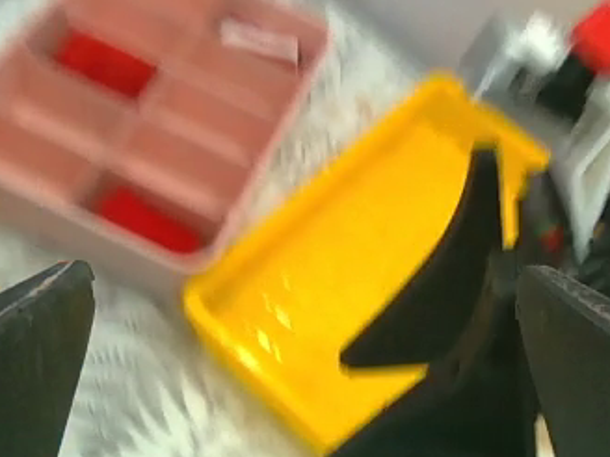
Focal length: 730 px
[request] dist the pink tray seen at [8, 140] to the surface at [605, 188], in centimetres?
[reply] 51 centimetres
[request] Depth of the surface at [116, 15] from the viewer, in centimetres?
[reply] 69 centimetres
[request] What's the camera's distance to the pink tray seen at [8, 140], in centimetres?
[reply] 60 centimetres
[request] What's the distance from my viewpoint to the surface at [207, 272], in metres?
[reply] 0.56 metres
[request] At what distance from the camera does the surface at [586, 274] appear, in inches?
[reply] 9 inches
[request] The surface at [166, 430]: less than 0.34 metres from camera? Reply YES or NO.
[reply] NO
